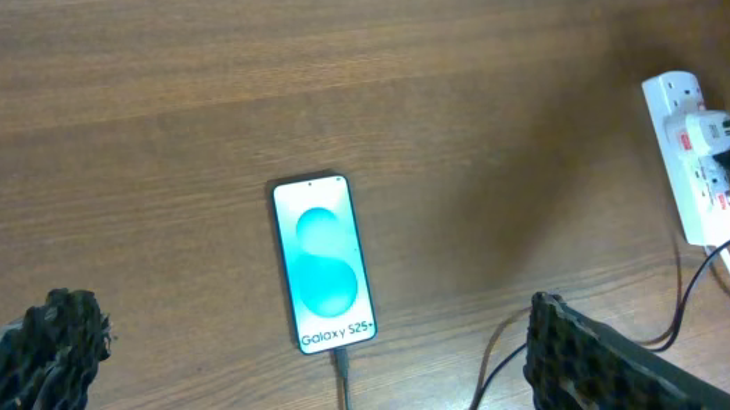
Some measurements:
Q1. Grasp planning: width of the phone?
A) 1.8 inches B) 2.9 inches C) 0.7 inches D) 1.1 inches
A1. B)

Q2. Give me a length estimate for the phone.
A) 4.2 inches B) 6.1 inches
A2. B)

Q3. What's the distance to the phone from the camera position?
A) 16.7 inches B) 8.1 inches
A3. A)

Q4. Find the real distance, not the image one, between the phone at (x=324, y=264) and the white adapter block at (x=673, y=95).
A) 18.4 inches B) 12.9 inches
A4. A)

